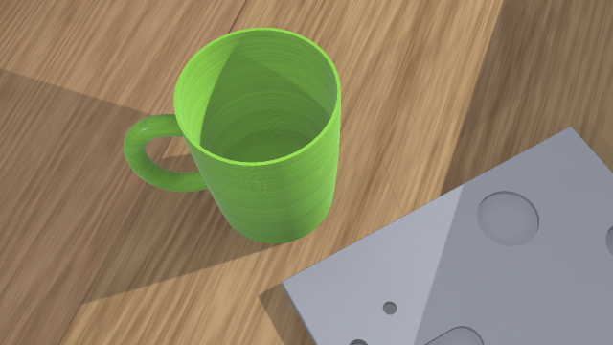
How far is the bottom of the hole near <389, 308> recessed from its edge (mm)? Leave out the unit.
4
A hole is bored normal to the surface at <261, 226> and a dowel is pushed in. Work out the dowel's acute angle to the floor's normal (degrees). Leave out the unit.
86
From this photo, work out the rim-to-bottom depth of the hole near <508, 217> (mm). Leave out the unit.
3
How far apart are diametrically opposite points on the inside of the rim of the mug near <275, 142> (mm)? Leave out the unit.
68
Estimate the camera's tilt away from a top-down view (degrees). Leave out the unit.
29
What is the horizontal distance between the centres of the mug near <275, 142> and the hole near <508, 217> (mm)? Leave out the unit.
120
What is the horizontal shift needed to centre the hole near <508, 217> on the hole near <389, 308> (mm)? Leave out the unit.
76
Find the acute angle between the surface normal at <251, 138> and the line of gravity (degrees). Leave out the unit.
85
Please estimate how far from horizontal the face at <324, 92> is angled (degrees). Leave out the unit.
88
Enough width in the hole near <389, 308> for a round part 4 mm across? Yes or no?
yes
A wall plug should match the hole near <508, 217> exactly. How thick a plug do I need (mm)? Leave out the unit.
31
